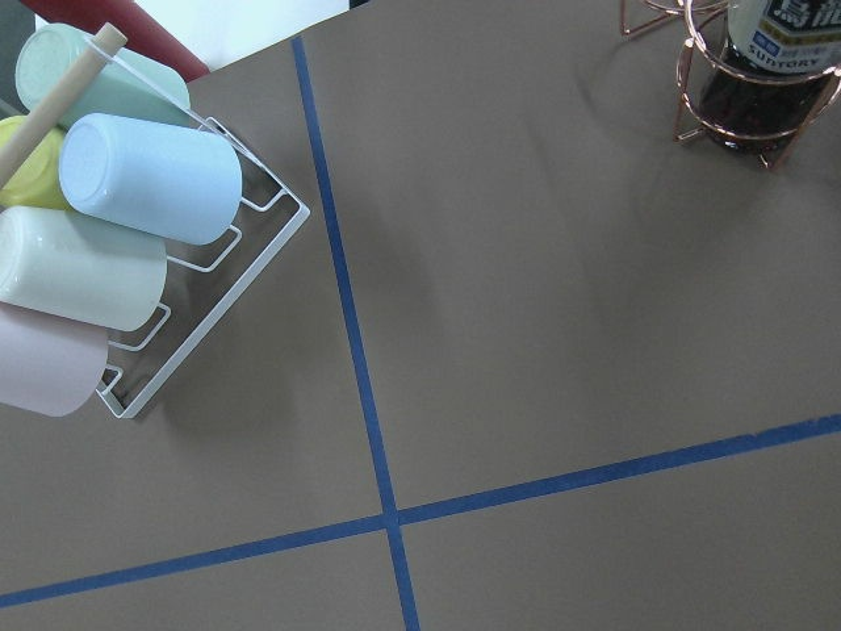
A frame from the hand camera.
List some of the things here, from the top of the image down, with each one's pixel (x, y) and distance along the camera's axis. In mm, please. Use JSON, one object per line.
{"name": "dark glass bottle", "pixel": [769, 38], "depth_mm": 272}
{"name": "white plastic cup", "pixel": [42, 59], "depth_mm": 365}
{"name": "wooden stick", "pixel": [87, 67], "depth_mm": 343}
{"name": "copper wire bottle holder", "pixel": [689, 124], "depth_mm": 399}
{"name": "yellow plastic cup", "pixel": [36, 183], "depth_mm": 366}
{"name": "white plastic cup", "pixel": [180, 184], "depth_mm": 367}
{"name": "white plastic cup", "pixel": [75, 266], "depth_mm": 364}
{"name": "white wire cup rack", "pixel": [203, 283], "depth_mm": 494}
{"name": "white plastic cup", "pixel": [50, 366], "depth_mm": 381}

